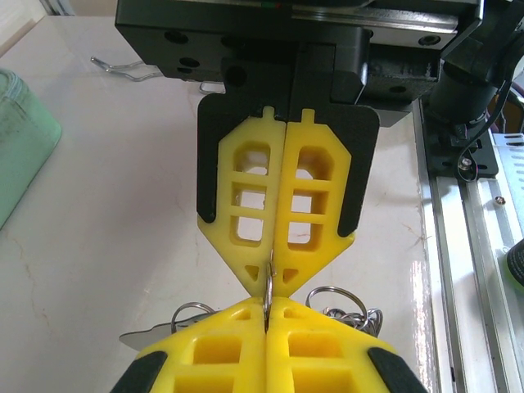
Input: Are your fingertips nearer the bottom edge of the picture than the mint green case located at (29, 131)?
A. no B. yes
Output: B. yes
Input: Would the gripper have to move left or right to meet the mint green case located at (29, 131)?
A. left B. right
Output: A. left
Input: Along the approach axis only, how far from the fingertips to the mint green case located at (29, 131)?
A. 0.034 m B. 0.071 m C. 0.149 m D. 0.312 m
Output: D. 0.312 m
